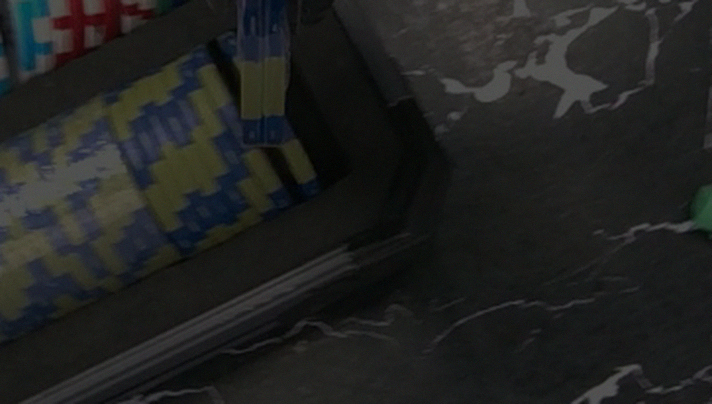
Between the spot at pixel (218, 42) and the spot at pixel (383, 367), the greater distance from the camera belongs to the spot at pixel (383, 367).
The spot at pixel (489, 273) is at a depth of 22.0 centimeters.
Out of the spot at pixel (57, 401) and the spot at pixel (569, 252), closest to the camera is the spot at pixel (57, 401).
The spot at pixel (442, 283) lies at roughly 22.0 centimeters from the camera.
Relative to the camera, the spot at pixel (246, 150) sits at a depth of 16.2 centimeters.
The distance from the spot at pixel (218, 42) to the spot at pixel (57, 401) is 8.0 centimeters.
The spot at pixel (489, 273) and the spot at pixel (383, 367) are 3.5 centimeters apart.
